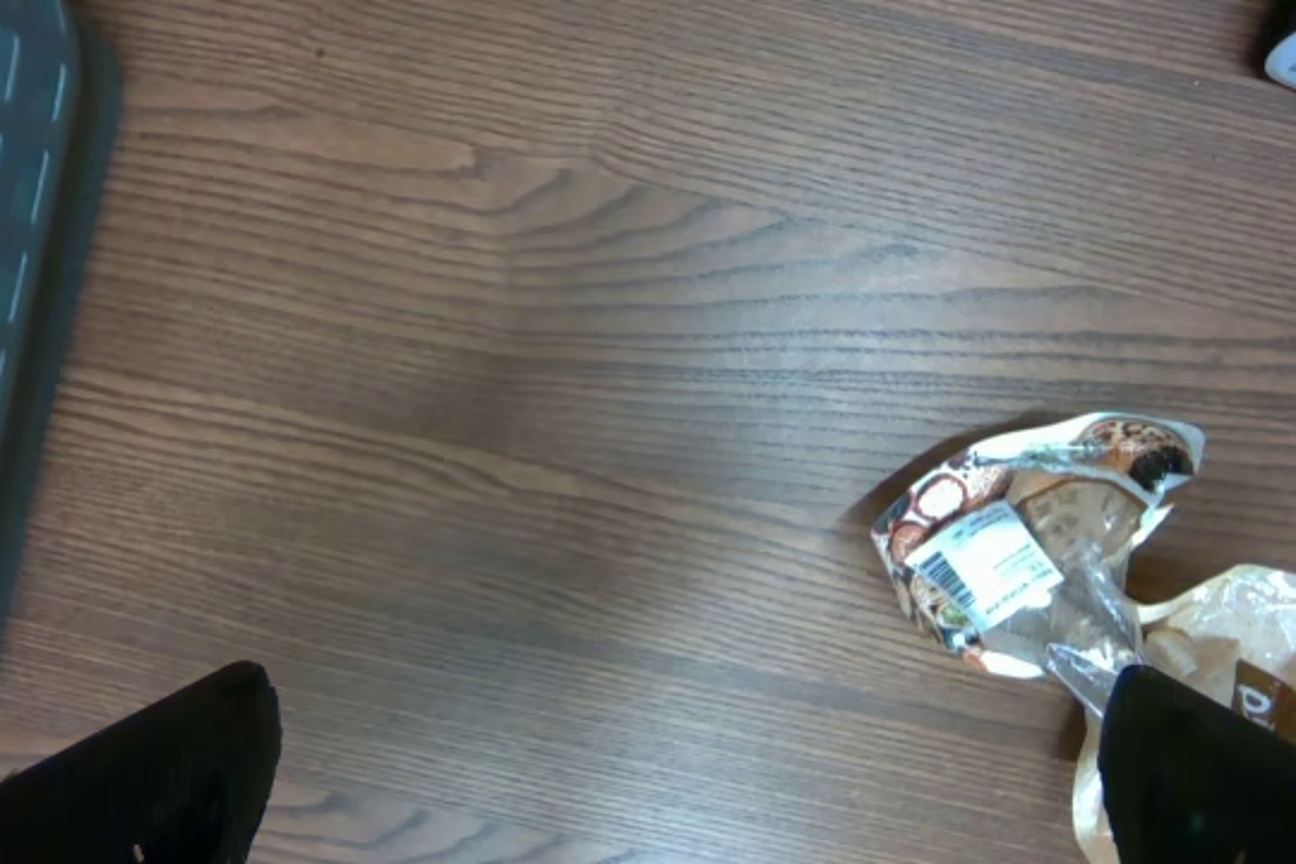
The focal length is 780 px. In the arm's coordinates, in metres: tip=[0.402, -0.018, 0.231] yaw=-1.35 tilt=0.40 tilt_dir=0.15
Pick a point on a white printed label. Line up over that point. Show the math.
White printed label: at (987, 562)
Going straight down, the gripper lands at: (657, 481)
Error right in the picture ≈ 0.131 m
Error up in the picture ≈ -0.027 m
Picture right, in the arm's axes = (cos(yaw), sin(yaw)) = (cos(-1.35), sin(-1.35)) = (0.219, -0.976)
Picture up, in the arm's axes = (-sin(yaw), cos(yaw)) = (0.976, 0.219)
Move = error right × picture right + error up × picture up = 0.131 × (0.219, -0.976) + (-0.027) × (0.976, 0.219) = (0.002, -0.134) m
Goal = tip + move = (0.402, -0.018) + (0.002, -0.134) = (0.404, -0.152) m
Length of the move = √(0.002² + (-0.134)²) = 0.134 m
Lined up before moving (within 0.02 m)? 0.134 ≥ 0.02, so no
